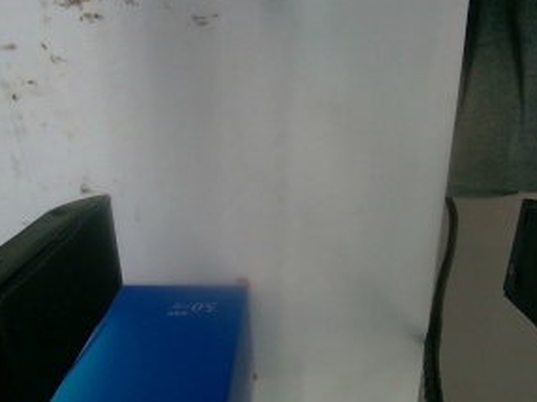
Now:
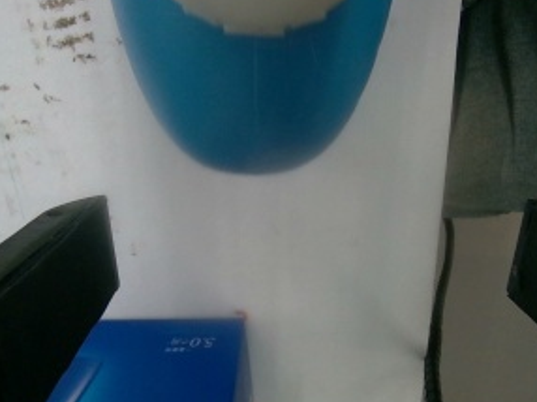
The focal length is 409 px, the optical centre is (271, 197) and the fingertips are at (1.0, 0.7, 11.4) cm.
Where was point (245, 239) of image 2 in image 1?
[248, 206]
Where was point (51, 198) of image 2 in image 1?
[57, 160]
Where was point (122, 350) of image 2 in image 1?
[123, 315]
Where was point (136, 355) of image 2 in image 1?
[138, 319]
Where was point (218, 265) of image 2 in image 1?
[221, 232]
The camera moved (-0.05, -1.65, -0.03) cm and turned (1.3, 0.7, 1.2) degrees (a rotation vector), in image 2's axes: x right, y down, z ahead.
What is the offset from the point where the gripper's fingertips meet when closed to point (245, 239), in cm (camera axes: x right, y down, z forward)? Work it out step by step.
In image 1: (248, 206)
Lens distortion: small
Corrected for the turn = (248, 206) rotated by (-1.3, -0.7, -1.2) degrees = (243, 216)
Shift in y = 216 − 239 = -23 px
Pixels from centre = 216 − 197 = 19 px
Depth = (focal length × move down − pixels from centre × move ahead) / shift = (409 × (-1.65) − 19 × (-0.03)) / (-23) = (-674.85 − (-0.57)) / (-23) = -674.28 / (-23) = 29.3 cm
Right of the camera = (x − centre x) × depth / focal length = (245 − 271) × 29.3 / 409 = -1.9 cm
Down from the camera = (y − centre y) × depth / focal length = (239 − 197) × 29.3 / 409 = 3.0 cm
From the fingertips = (right, down, depth) − fingertips = (-1.9, 3.0, 29.3) − (1.0, 0.7, 11.4) = (-2.9, 2.3, 17.9) cm
Would the fingertips close on that exact spot? no
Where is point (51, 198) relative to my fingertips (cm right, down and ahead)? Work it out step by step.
In image 1: (57, 160)
Lens distortion: small
Corrected for the turn = (57, 160) rotated by (-1.3, -0.7, -1.2) degrees = (50, 174)
Shift in y = 174 − 198 = -24 px
Pixels from centre = 174 − 197 = -23 px
Depth = (focal length × move down − pixels from centre × move ahead) / shift = (409 × (-1.65) − (-23) × (-0.03)) / (-24) = (-674.85 − 0.69) / (-24) = -675.54 / (-24) = 28.1 cm
Right of the camera = (x − centre x) × depth / focal length = (51 − 271) × 28.1 / 409 = -15.1 cm
Down from the camera = (y − centre y) × depth / focal length = (198 − 197) × 28.1 / 409 = 0.1 cm
From the fingertips = (right, down, depth) − fingertips = (-15.1, 0.1, 28.1) − (1.0, 0.7, 11.4) = (-16.1, -0.6, 16.7) cm
Would the fingertips close on that exact spot? no
